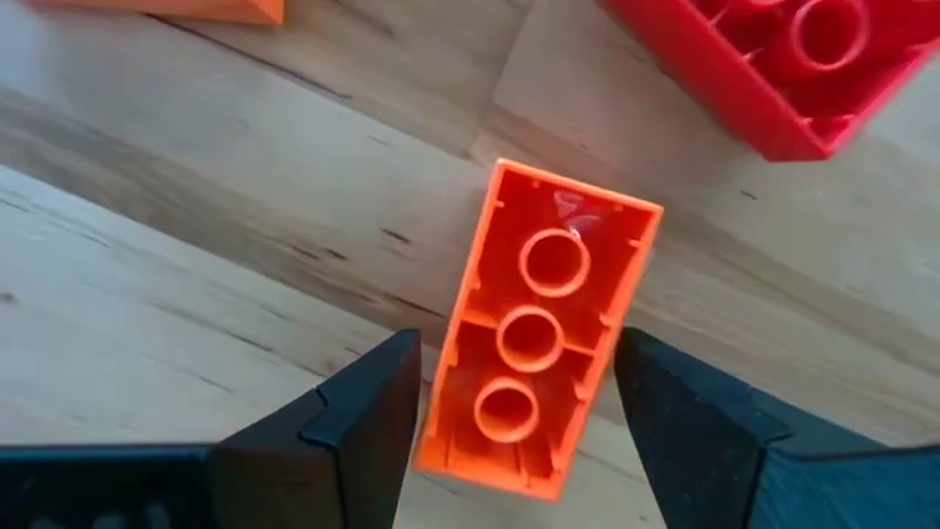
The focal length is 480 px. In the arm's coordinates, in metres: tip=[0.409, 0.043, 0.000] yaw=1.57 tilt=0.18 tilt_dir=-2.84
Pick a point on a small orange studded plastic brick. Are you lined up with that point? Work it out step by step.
Small orange studded plastic brick: pixel (541, 346)
Where the gripper would land: (526, 346)
Offset right in the image ≈ 0.002 m
Offset up in the image ≈ 0.004 m
Image right, in the arm's axes = (cos(yaw), sin(yaw)) = (cos(1.57), sin(1.57)) = (0.001, 1.000)
Image up, in the arm's axes = (-sin(yaw), cos(yaw)) = (-1.000, 0.001)
Move = offset right × image right + offset up × image up = 0.002 × (0.001, 1.000) + 0.004 × (-1.000, 0.001) = (-0.004, 0.002) m
New position = tip + move = (0.409, 0.043) + (-0.004, 0.002) = (0.405, 0.045) m
Distance to move = √((-0.004)² + 0.002²) = 0.004 m
Lined up (within 0.02 m)? 0.004 < 0.02, so yes
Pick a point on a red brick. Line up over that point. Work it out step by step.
Red brick: pixel (764, 66)
Where the gripper would land: (526, 346)
Offset right in the image ≈ 0.043 m
Offset up in the image ≈ 0.058 m
Image right, in the arm's axes = (cos(yaw), sin(yaw)) = (cos(1.57), sin(1.57)) = (0.001, 1.000)
Image up, in the arm's axes = (-sin(yaw), cos(yaw)) = (-1.000, 0.001)
Move = offset right × image right + offset up × image up = 0.043 × (0.001, 1.000) + 0.058 × (-1.000, 0.001) = (-0.058, 0.043) m
New position = tip + move = (0.409, 0.043) + (-0.058, 0.043) = (0.351, 0.086) m
Distance to move = √((-0.058)² + 0.043²) = 0.072 m
Lined up before the move (within 0.02 m)? 0.072 ≥ 0.02, so no
